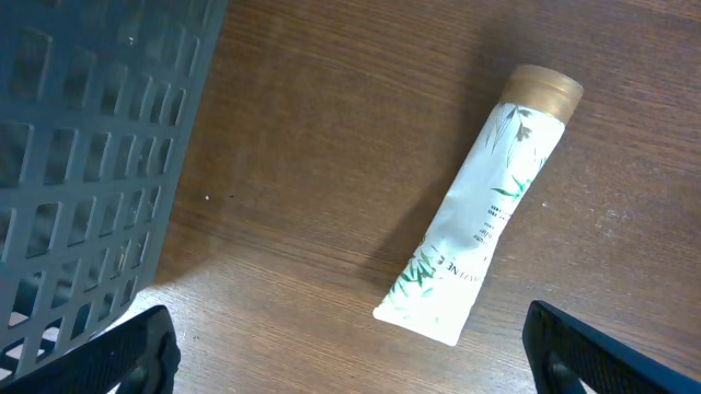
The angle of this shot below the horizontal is 83°.
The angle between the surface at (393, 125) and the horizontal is 0°.
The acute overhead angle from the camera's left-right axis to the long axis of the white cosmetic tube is 68°.
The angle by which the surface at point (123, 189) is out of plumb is 8°.
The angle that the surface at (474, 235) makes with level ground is 30°.
